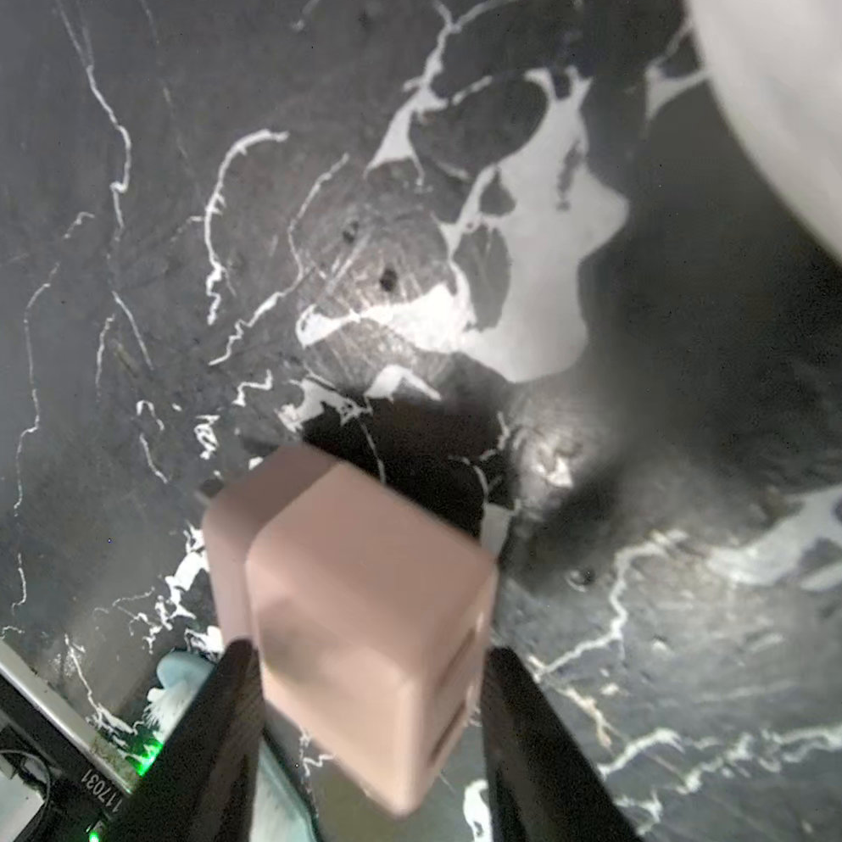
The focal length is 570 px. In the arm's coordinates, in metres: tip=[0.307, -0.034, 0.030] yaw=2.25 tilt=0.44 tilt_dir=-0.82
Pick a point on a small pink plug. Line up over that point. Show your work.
Small pink plug: at (354, 616)
Spot straight below the gripper: (426, 572)
Error right in the image ≈ -0.001 m
Error up in the image ≈ 0.020 m, ignoring height (the point only appears below the landing spot because of the viewpoint)
Image right, in the arm's axes = (cos(yaw), sin(yaw)) = (cos(2.25), sin(2.25)) = (-0.628, 0.778)
Image up, in the arm's axes = (-sin(yaw), cos(yaw)) = (-0.778, -0.628)
Move = error right × image right + error up × image up = -0.001 × (-0.628, 0.778) + 0.020 × (-0.778, -0.628) = (-0.015, -0.013) m
Goal = tip + move = (0.307, -0.034) + (-0.015, -0.013) = (0.292, -0.047) m
Length of the move = √((-0.015)² + (-0.013)²) = 0.01985 m
Lined up before the move (within 0.02 m)? 0.01985 < 0.02, so yes
